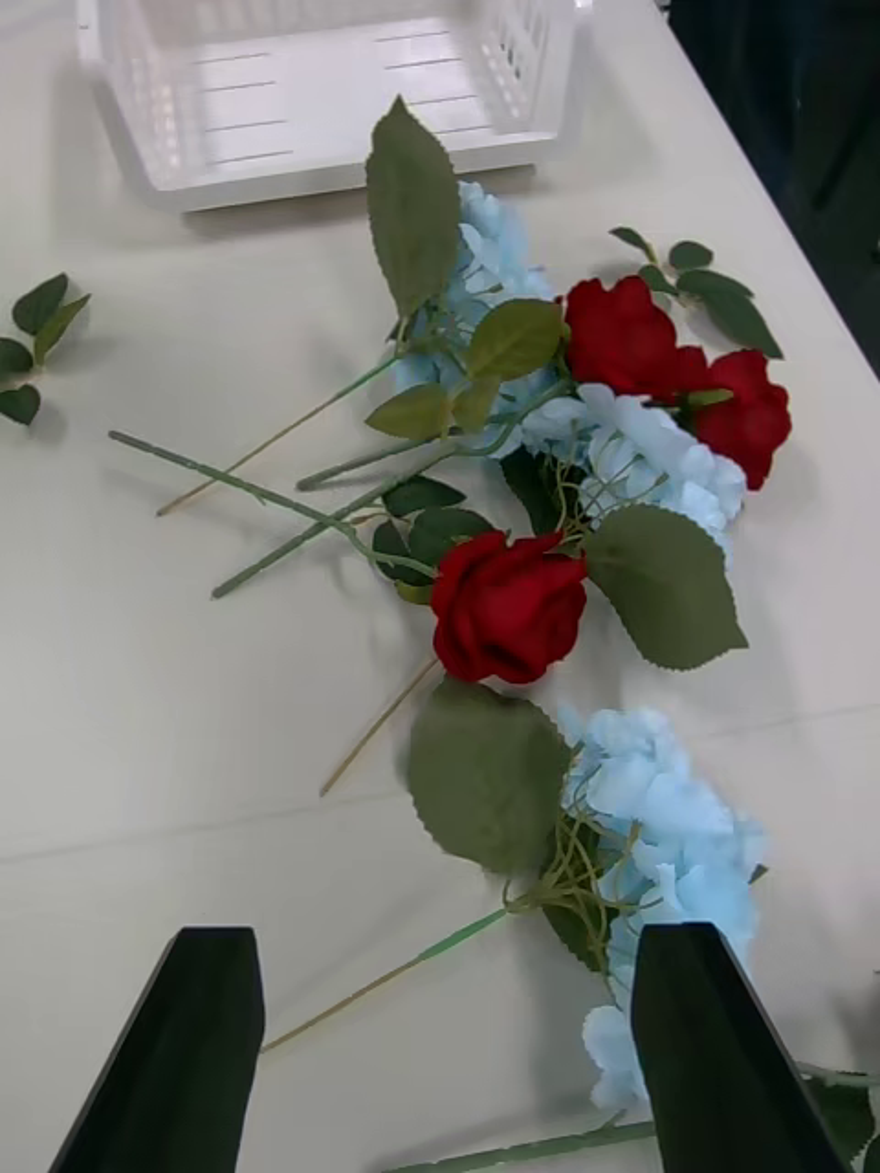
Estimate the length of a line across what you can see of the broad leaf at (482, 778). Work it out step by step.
Physical span ≈ 8.8 cm
Edges: (460, 856), (507, 696)
Span in the image = sqrt((507 - 460)^2 + (856 - 696)^2) = 167 px
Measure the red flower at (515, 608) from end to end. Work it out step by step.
Physical span ≈ 7.8 cm
Edges: (433, 606), (581, 610)
Span in the image = sqrt((581 - 433)^2 + (610 - 606)^2) = 148 px
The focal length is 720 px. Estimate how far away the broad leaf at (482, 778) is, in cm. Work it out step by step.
Distance = focal length * physical span / span in the image = 720 * 8.8 / 167 = 37.9 cm
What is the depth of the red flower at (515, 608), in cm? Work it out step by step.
Distance = focal length * physical span / span in the image = 720 * 7.8 / 148 = 37.9 cm
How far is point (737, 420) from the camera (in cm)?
41.7
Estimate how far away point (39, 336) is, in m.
0.507
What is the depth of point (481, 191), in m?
0.416
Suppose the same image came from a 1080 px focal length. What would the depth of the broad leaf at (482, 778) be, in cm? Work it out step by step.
Distance = focal length * physical span / span in the image = 1080 * 8.8 / 167 = 56.9 cm
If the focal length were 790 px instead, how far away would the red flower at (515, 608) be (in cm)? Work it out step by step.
Distance = focal length * physical span / span in the image = 790 * 7.8 / 148 = 41.6 cm
